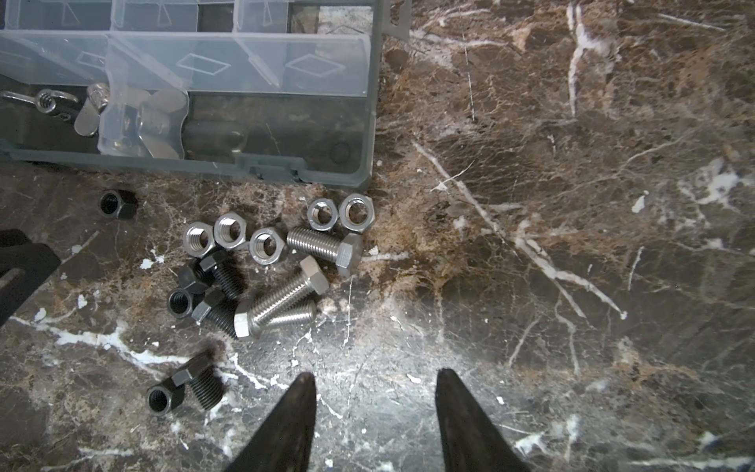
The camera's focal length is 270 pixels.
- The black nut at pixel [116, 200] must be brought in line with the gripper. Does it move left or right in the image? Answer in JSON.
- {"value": "right"}
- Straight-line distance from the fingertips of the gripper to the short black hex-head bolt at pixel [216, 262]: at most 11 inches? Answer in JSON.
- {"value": true}
